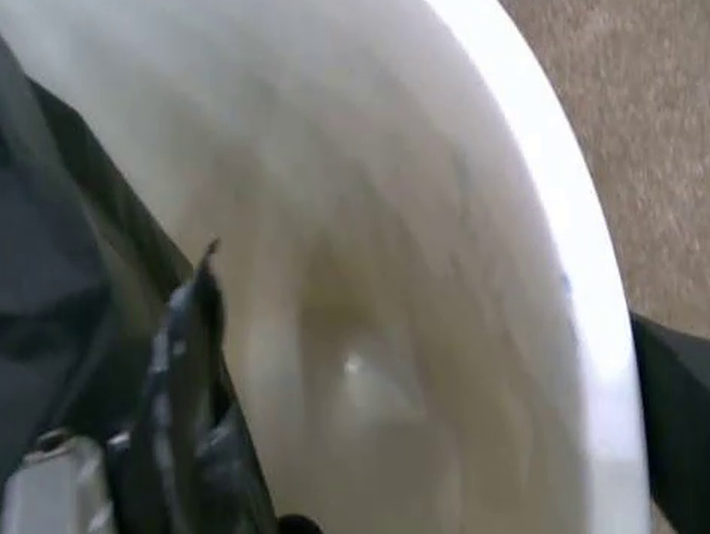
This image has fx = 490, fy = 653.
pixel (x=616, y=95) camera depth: 15.5 inches.
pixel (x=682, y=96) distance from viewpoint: 15.2 inches.
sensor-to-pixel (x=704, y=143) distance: 14.7 inches.
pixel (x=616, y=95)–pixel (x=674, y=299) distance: 5.1 inches.
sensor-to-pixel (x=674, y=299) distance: 13.7 inches.
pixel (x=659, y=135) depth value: 15.0 inches.
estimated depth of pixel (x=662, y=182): 14.6 inches.
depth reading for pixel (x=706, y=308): 13.5 inches.
